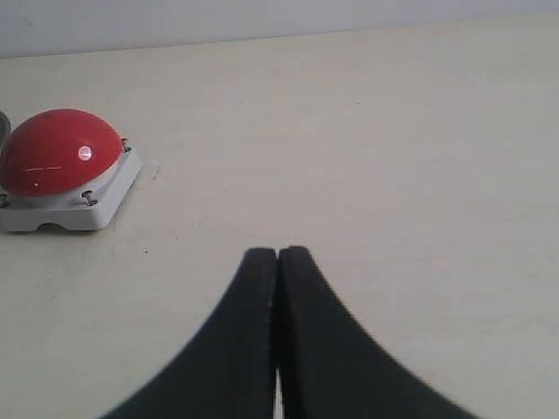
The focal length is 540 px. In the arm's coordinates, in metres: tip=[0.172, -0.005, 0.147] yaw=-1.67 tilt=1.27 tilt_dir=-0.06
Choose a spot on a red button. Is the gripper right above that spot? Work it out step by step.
Red button: pixel (58, 152)
Going straight down, the gripper lands: below the image
Gap right in the image ≈ -0.166 m
Gap up in the image ≈ 0.227 m
Image right, in the arm's axes = (cos(yaw), sin(yaw)) = (cos(-1.67), sin(-1.67)) = (-0.099, -0.995)
Image up, in the arm's axes = (-sin(yaw), cos(yaw)) = (0.995, -0.099)
Move = gap right · image right + gap up · image up = -0.166 · (-0.099, -0.995) + 0.227 · (0.995, -0.099) = (0.242, 0.143) m
Goal = tip + move = (0.172, -0.005) + (0.242, 0.143) = (0.414, 0.138) m
Length of the move = √(0.242² + 0.143²) = 0.281 m
Lined up (within 0.02 m)? 0.281 ≥ 0.02, so no
